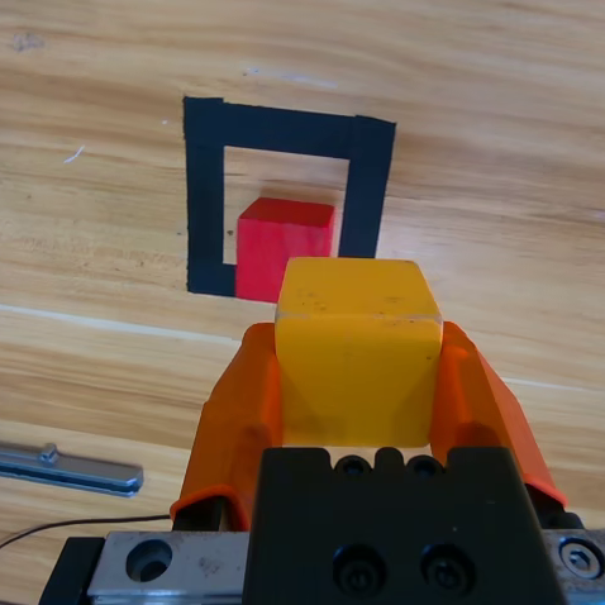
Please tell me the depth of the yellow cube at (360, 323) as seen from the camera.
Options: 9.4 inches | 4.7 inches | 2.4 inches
4.7 inches
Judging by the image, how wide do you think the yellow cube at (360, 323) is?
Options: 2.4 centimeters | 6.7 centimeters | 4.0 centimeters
4.0 centimeters
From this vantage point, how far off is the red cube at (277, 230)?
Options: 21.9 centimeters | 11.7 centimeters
21.9 centimeters
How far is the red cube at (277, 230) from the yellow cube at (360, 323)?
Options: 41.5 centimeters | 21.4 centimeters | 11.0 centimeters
11.0 centimeters
